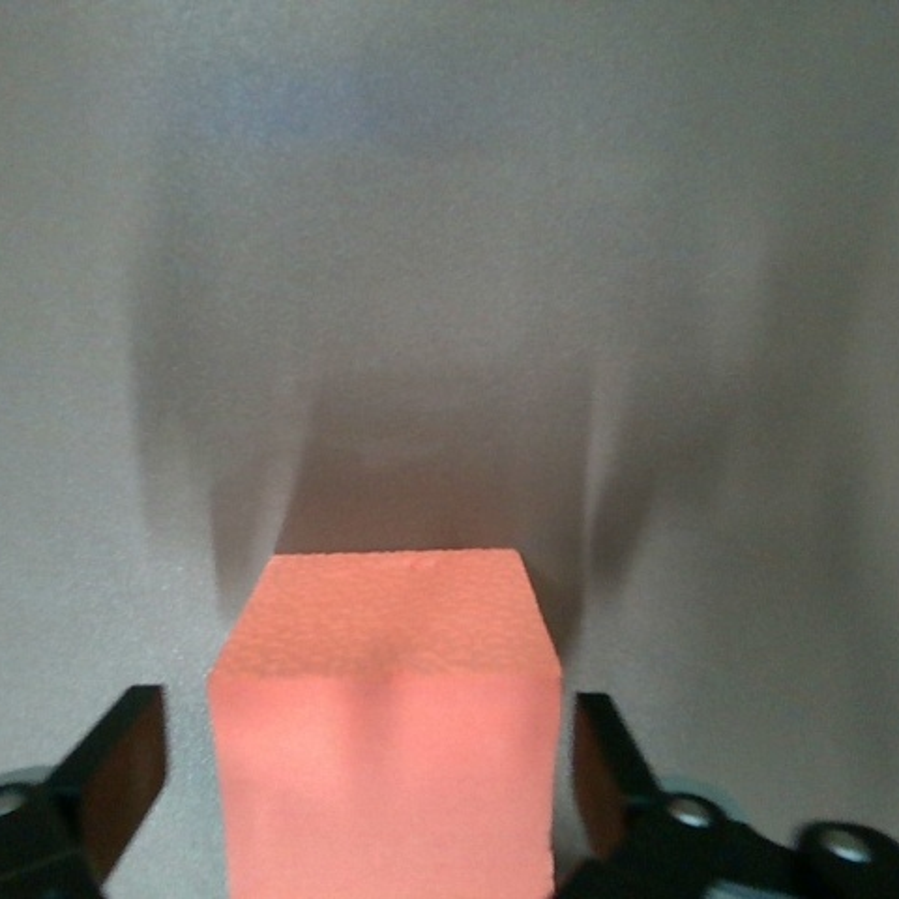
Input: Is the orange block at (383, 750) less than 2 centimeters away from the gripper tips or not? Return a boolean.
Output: False
